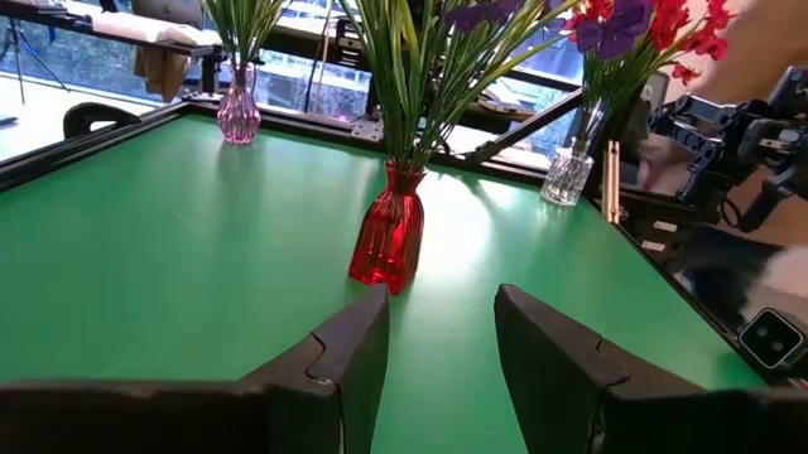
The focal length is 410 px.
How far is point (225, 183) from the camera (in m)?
0.505
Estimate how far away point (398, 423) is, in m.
0.258
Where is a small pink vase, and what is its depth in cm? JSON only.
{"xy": [240, 115], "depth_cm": 61.1}
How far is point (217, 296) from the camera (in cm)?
32.4
